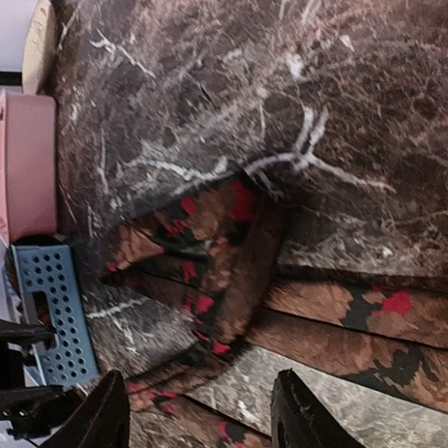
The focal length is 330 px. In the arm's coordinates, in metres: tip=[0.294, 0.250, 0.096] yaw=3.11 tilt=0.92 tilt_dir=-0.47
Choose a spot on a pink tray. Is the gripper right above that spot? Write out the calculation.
Pink tray: pixel (21, 121)
Going straight down, the gripper lands at: (331, 316)
Gap right in the picture ≈ -0.417 m
Gap up in the picture ≈ 0.161 m
Picture right, in the arm's axes = (cos(yaw), sin(yaw)) = (cos(3.11), sin(3.11)) = (-1.000, 0.032)
Picture up, in the arm's axes = (-sin(yaw), cos(yaw)) = (-0.032, -1.000)
Move = gap right * picture right + gap up * picture up = -0.417 * (-1.000, 0.032) + 0.161 * (-0.032, -1.000) = (0.412, -0.174) m
New position = tip + move = (0.294, 0.250) + (0.412, -0.174) = (0.706, 0.076) m
Distance to move = sqrt(0.412^2 + (-0.174)^2) = 0.447 m
Lined up (within 0.02 m)? 0.447 >= 0.02, so no
